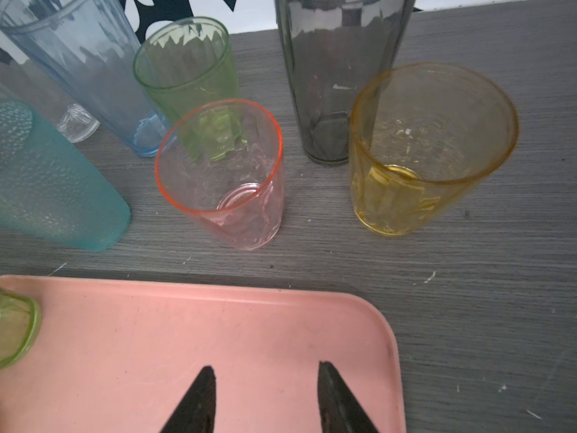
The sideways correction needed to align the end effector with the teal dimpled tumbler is 6 inches left.
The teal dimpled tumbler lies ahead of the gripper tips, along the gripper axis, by 4 inches.
